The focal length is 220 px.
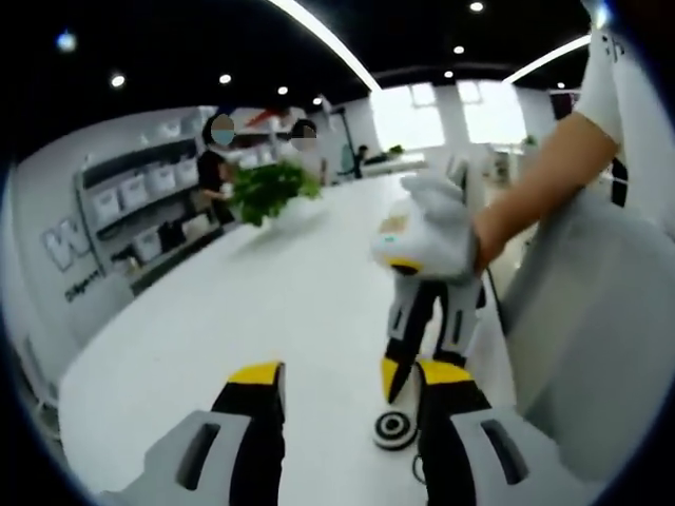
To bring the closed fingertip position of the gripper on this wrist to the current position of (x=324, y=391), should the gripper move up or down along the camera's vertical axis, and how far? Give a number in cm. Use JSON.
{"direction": "down", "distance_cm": 9.3}

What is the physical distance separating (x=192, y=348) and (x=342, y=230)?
545 mm

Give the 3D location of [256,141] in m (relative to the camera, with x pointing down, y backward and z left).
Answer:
(-1.821, -2.956, 1.348)

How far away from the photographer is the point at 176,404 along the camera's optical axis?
0.697 feet

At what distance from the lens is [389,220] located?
16.4 centimetres

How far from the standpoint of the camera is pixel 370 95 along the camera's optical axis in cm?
402.8

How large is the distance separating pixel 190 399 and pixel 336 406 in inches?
8.87

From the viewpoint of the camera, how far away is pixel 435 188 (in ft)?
0.445

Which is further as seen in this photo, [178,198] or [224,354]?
[178,198]

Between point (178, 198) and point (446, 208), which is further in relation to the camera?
point (178, 198)

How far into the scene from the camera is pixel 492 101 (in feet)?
10.131

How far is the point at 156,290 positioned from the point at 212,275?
1.157ft

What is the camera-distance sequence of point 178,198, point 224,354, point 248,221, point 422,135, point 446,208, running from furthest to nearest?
point 422,135 > point 178,198 > point 248,221 > point 224,354 > point 446,208

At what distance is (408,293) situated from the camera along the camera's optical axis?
0.204 metres

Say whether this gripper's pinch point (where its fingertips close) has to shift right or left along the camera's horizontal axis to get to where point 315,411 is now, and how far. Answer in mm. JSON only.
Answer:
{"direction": "left", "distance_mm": 33}

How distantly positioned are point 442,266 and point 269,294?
38.8cm

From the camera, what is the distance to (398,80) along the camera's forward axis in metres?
3.678

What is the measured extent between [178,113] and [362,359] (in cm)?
334.7

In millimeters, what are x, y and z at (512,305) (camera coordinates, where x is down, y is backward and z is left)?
(65, -245, -236)

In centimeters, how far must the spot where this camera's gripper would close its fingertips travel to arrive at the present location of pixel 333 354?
17.2

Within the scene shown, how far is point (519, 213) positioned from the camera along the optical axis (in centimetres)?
18.4

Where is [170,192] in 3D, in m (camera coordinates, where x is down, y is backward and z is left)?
(-0.620, -1.558, 1.611)

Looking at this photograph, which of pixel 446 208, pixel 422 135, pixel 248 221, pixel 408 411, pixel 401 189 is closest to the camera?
pixel 446 208

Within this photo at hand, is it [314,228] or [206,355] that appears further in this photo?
[314,228]

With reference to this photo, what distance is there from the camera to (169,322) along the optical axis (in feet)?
1.433

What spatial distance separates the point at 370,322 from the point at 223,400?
263 mm

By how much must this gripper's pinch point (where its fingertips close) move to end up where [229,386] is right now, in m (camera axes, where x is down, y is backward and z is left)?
(-0.002, 0.037, 0.054)
